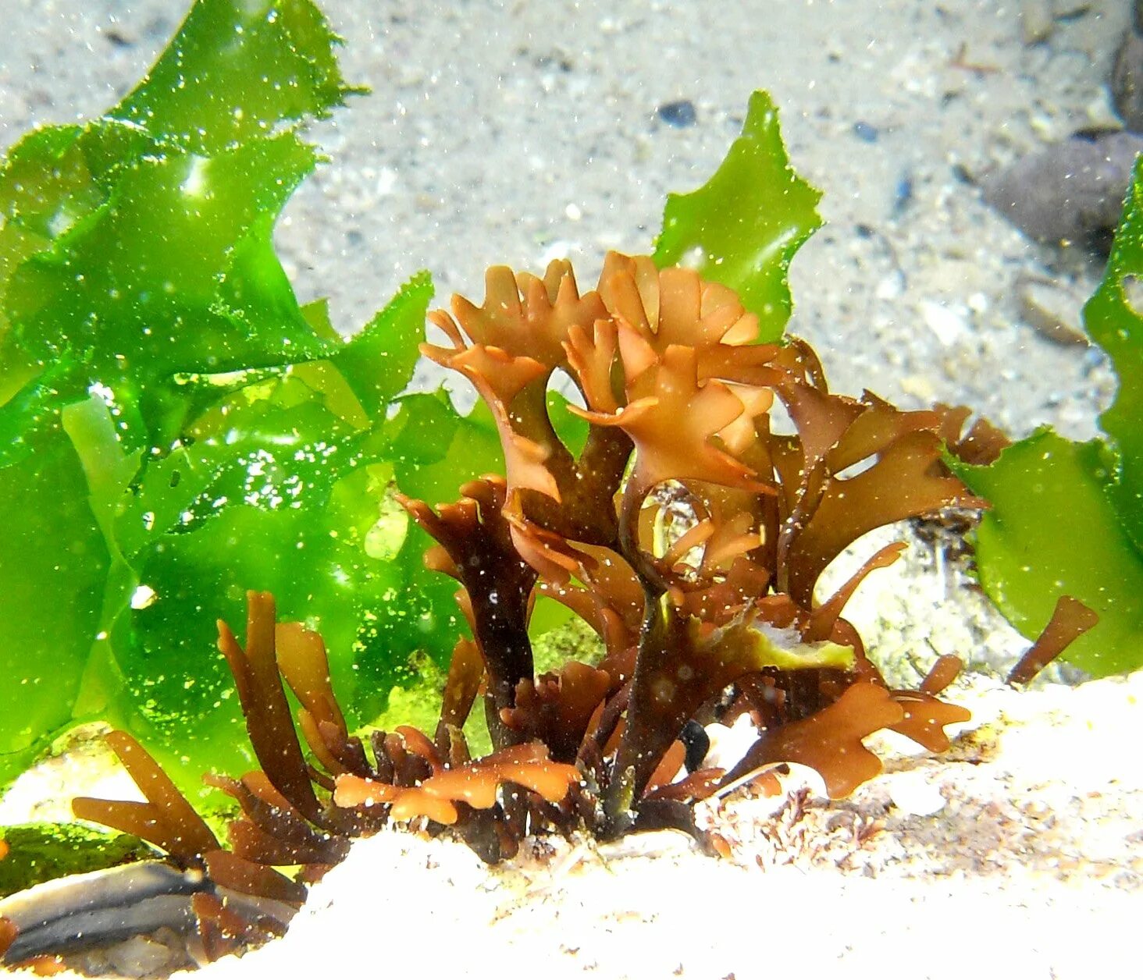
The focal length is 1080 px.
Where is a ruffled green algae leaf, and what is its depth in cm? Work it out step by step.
Position in the image: (746, 219)
Edges: (760, 91), (760, 339)
Size in pixels = 339 - 91 = 248 px
Physical size ≈ 3.8 cm
Depth = focal length * physical size / size in pixels = 1080 * 3.8 / 248 = 16.5 cm
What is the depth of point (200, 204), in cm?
15.5
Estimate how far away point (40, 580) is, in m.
0.144
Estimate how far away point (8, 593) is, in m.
0.143
